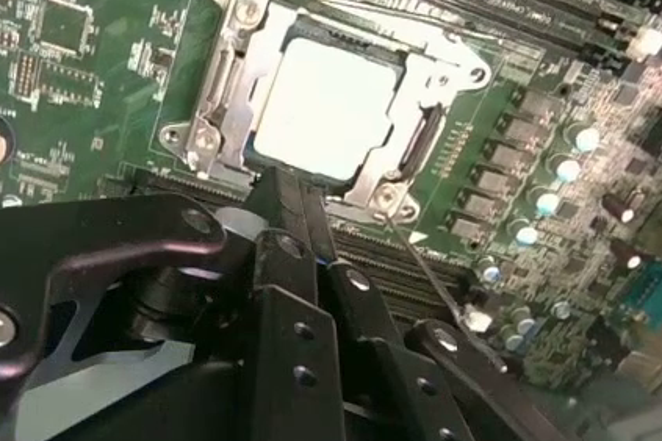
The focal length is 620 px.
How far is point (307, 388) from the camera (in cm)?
8.0
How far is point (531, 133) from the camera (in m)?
0.221
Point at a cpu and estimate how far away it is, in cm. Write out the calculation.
Location: (326, 110)
Endpoints: (305, 170), (350, 52)
Apparent size = √((350 - 305)² + (170 - 52)²) = 126 px
True size ≈ 4.4 cm
Distance = focal length · true size / apparent size = 620 · 4.4 / 126 = 21.7 cm
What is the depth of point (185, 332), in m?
0.113
